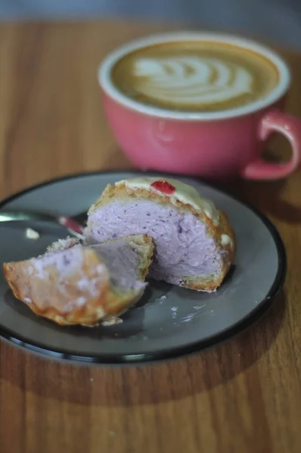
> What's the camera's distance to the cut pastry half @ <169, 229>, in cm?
40.1
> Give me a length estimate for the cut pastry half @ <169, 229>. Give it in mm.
68
